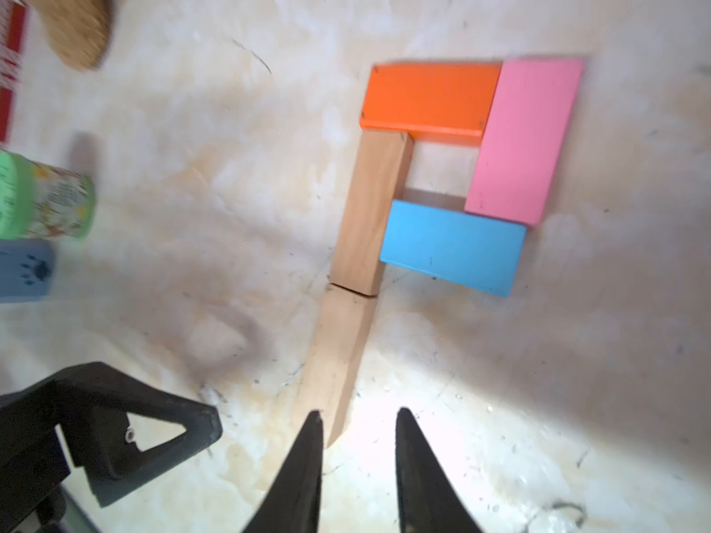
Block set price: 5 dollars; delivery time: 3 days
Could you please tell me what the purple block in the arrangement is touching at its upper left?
It's pink, not purple; it touches the orange block.
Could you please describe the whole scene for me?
Several rectangular blocks lie on a pale, marked surface, arranged in a shape like the letter P. Two are plain wood and the others are painted in bright colours. A few other objects sit along the left edge, and dark gripper parts show at the bottom and lower left.
Which object has the greater depth, the light pink block @ column 523, row 138 or the point at column 198, row 357?
the point at column 198, row 357
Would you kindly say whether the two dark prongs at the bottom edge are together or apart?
Apart
Tell me the distance between the camera and the light blue block @ column 454, row 244.
5.1 inches
Tell me how far into the scene the point at column 279, row 276 sits, measured from the camera.
7.3 inches
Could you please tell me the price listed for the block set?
5 dollars
Tell me the distance between the camera and the matte orange block @ column 427, row 98.
5.4 inches
